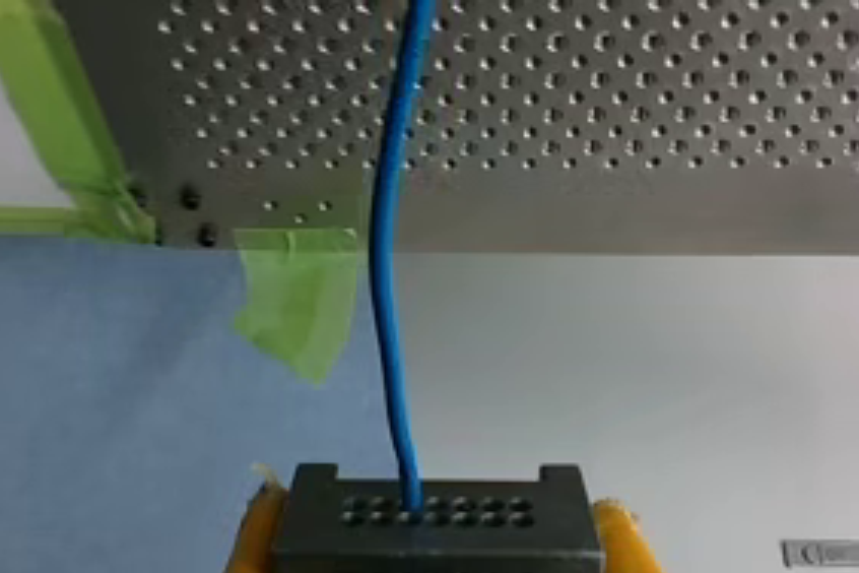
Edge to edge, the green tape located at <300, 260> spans six centimetres.
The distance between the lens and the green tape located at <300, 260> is fifty-three centimetres.
